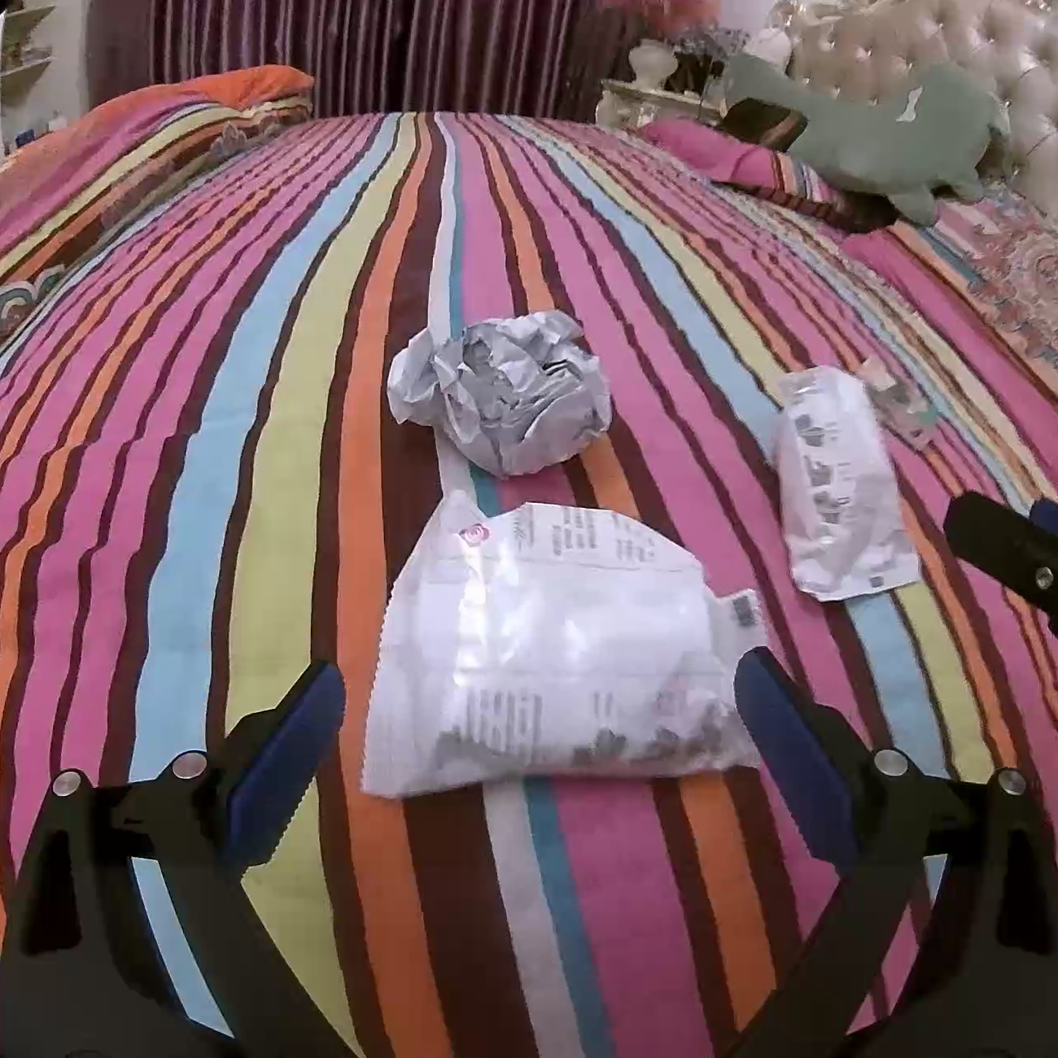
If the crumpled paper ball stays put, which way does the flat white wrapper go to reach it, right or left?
left
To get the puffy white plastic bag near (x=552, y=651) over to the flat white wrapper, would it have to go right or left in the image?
right
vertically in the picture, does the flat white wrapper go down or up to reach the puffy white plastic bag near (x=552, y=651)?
down
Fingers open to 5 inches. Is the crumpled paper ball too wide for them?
Nope
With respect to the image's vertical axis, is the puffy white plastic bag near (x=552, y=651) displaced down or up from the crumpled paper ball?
down
